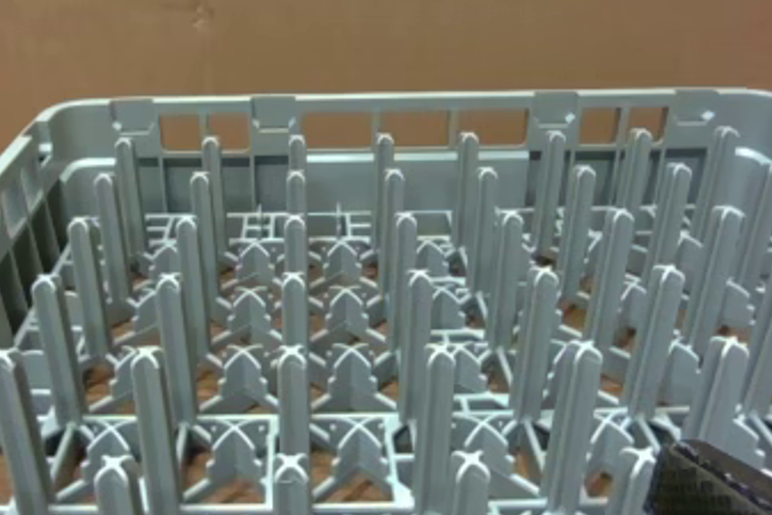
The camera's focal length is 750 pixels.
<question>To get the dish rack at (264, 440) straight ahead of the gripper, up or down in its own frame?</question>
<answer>Move down.</answer>
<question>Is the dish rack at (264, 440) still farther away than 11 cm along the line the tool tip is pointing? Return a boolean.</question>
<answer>true</answer>
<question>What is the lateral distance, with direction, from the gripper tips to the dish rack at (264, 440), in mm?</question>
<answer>Estimate: 17 mm to the left.</answer>
